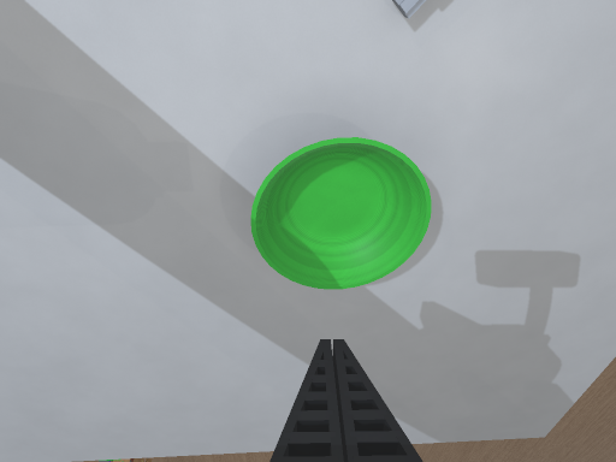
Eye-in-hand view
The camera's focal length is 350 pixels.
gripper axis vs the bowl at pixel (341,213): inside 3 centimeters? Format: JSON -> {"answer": true}
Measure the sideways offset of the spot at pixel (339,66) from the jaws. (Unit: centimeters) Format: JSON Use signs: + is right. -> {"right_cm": 1.0}
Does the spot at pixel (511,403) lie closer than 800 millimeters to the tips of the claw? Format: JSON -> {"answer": true}
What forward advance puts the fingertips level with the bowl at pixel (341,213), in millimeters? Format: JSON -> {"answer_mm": 125}
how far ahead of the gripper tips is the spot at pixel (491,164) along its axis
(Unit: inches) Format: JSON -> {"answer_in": 5.2}
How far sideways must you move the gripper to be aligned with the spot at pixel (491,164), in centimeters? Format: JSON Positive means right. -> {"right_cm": 11.5}
